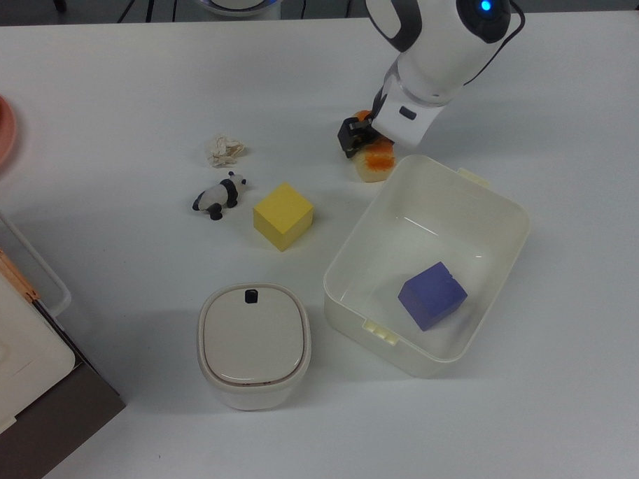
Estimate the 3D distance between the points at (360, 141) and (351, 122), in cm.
5.2
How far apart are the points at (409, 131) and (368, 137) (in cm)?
14.0
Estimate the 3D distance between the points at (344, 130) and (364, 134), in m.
0.04
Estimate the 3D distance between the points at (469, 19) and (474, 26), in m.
0.009
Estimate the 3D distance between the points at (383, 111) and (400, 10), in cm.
12.2
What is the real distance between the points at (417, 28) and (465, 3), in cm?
6.3
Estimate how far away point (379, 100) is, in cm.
84.2
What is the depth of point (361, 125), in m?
0.88
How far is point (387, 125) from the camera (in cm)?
77.1
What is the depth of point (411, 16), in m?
0.69
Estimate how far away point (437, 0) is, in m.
0.67
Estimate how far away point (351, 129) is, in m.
0.87
